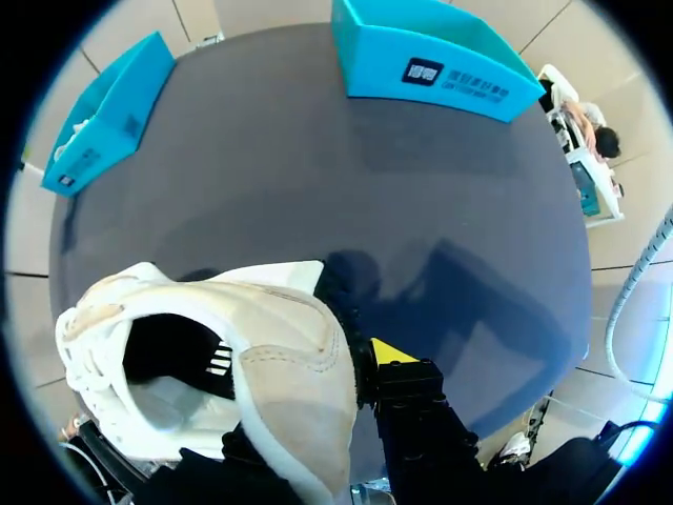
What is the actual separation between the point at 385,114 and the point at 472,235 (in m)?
0.228

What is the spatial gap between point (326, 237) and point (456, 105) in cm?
34.4

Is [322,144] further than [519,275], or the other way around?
[519,275]

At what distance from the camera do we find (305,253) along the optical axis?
25.7 centimetres

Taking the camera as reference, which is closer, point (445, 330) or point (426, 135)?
point (445, 330)

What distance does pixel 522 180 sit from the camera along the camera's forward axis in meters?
0.319

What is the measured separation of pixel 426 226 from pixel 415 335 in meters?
0.143

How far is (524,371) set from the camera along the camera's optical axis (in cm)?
29.0

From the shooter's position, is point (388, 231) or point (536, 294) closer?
point (388, 231)

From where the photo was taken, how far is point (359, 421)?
9.69 inches

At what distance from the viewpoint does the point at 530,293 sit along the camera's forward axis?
0.985 feet

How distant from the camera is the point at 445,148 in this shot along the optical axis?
29.6cm

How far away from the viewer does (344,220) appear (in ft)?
0.873

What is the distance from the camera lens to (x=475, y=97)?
267mm

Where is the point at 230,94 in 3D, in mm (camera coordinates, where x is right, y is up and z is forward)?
(-206, 283, 259)

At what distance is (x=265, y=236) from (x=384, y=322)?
17.9 cm

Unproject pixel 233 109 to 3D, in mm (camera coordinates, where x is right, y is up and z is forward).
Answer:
(-187, 238, 258)

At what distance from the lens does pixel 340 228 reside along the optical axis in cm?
26.5

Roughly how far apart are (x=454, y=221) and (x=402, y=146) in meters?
0.132

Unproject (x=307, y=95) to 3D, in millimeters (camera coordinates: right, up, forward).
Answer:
(-68, 259, 275)

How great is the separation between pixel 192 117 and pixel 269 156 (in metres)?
0.193
